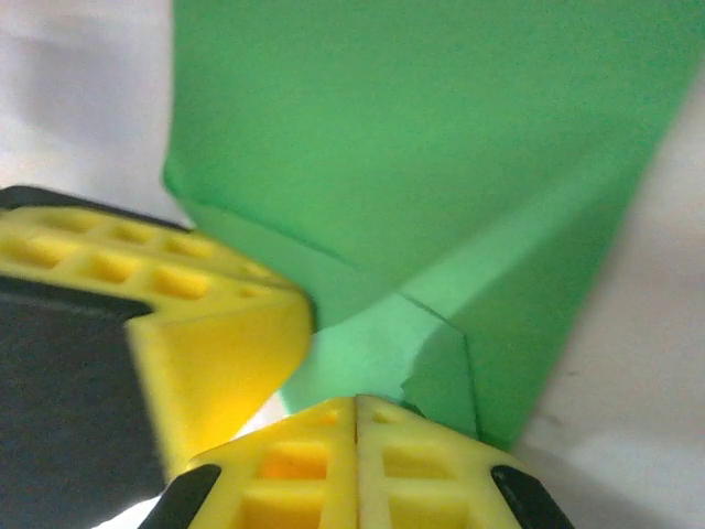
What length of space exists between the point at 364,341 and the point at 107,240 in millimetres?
58

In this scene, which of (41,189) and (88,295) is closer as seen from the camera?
(88,295)

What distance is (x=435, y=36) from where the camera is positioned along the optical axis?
2.69 inches

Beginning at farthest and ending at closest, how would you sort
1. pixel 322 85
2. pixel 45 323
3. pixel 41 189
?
pixel 41 189 > pixel 322 85 > pixel 45 323

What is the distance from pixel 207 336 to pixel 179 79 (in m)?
0.065

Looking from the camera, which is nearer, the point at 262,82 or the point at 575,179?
the point at 575,179

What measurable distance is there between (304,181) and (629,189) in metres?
0.058

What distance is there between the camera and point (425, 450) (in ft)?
0.234

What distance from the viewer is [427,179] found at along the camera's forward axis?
0.250ft

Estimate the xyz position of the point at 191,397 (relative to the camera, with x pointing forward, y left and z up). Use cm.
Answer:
(7.4, 2.7, -2.3)

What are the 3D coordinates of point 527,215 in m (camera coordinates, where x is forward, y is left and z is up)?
(0.069, -0.028, 0.008)

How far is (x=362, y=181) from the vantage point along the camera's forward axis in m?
0.083

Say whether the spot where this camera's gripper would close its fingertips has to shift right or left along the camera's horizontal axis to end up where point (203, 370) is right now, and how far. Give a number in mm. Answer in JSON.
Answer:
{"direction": "left", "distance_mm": 27}

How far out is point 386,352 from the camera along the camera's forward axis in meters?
0.092

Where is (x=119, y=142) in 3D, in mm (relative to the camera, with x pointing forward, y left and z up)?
(123, 66, 35)

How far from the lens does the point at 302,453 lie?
2.84 inches

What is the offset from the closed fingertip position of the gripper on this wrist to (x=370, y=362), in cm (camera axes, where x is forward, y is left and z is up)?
(0.2, -0.3, 1.2)

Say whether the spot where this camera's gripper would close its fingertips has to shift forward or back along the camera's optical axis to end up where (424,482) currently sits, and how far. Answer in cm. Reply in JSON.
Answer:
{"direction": "back", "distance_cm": 3.4}

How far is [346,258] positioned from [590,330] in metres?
0.047

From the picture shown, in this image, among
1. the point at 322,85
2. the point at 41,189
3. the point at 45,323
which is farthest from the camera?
the point at 41,189

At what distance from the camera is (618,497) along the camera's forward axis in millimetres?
74

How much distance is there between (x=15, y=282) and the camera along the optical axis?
6.3 cm

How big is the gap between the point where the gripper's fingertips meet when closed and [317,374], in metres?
0.017

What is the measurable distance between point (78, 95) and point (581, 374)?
148mm

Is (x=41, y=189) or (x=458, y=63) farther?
(x=41, y=189)

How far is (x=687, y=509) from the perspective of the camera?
6.9 cm

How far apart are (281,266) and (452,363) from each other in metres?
0.044
